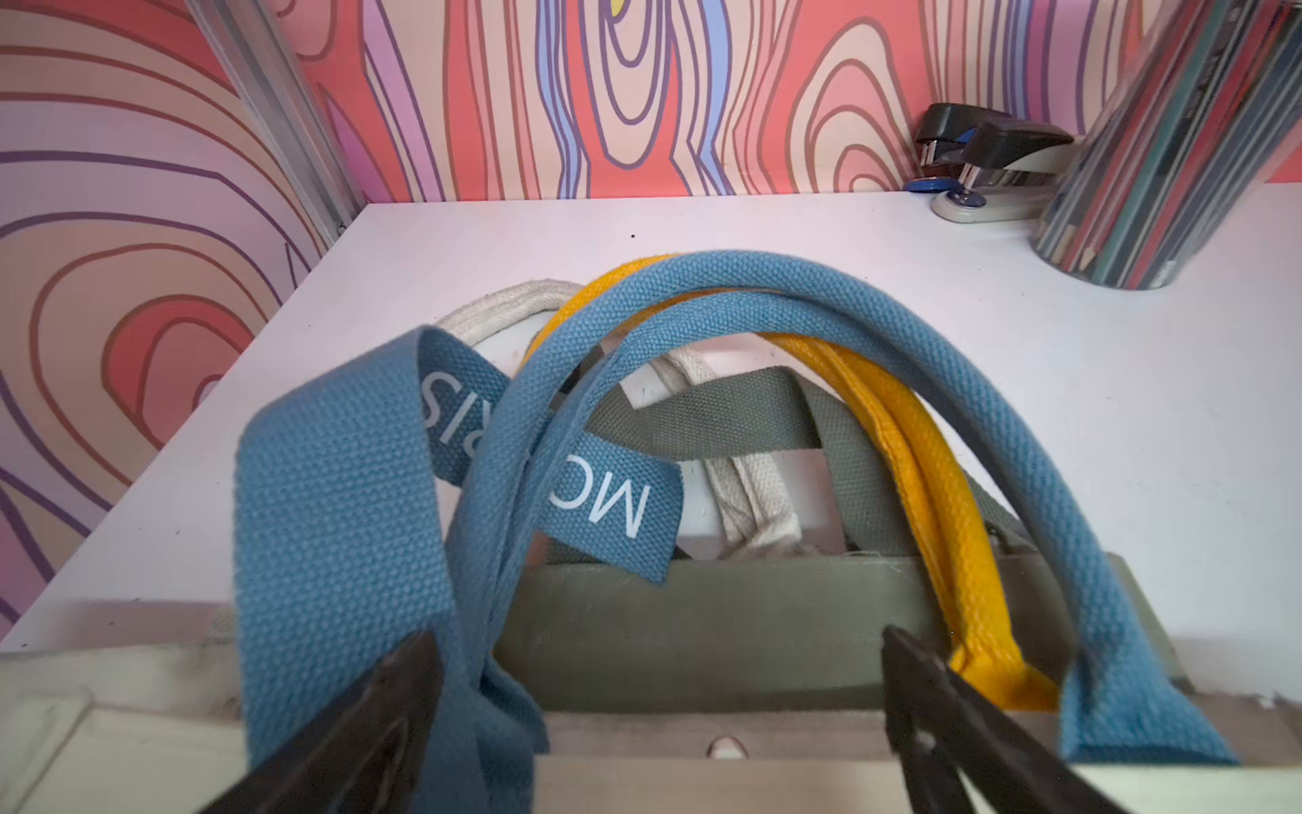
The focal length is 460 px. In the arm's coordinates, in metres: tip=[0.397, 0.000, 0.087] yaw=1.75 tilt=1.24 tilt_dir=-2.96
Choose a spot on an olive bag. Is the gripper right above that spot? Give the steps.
Olive bag: at (704, 635)
Spot straight below the gripper: (656, 712)
Error right in the picture ≈ 0.015 m
Error up in the picture ≈ 0.020 m
Picture right, in the arm's axes = (cos(yaw), sin(yaw)) = (cos(1.75), sin(1.75)) = (-0.178, 0.984)
Picture up, in the arm's axes = (-sin(yaw), cos(yaw)) = (-0.984, -0.178)
Move = error right × picture right + error up × picture up = 0.015 × (-0.178, 0.984) + 0.020 × (-0.984, -0.178) = (-0.022, 0.011) m
New position = tip + move = (0.397, 0.000) + (-0.022, 0.011) = (0.375, 0.011) m
Distance to move = √((-0.022)² + 0.011²) = 0.025 m
Lined up (within 0.02 m)? 0.025 ≥ 0.02, so no
